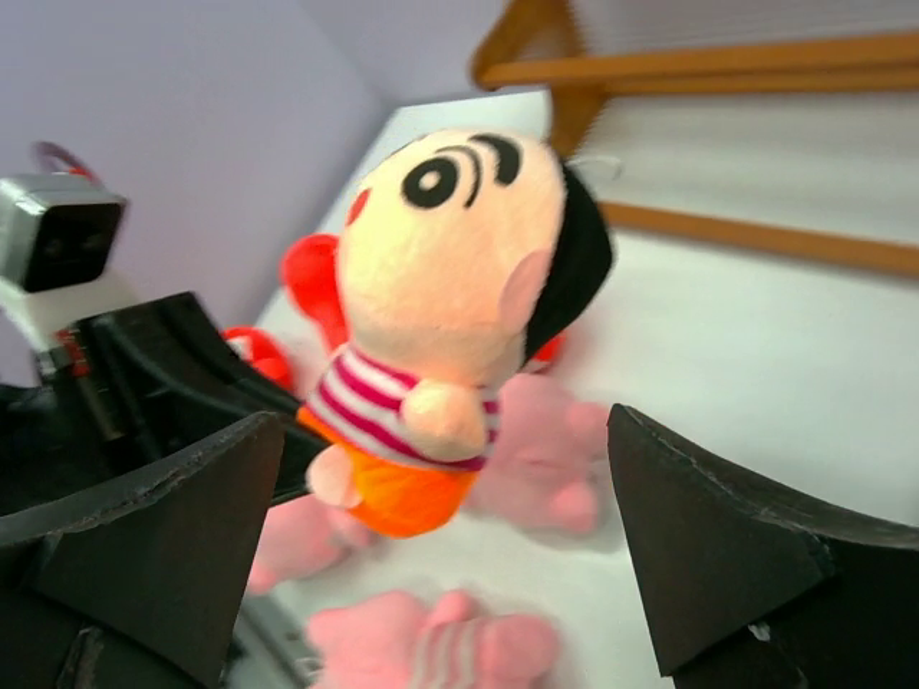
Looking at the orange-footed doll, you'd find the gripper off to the left in this shot.
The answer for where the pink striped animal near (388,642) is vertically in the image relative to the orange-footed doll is down.
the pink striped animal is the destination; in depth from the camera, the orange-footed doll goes farther
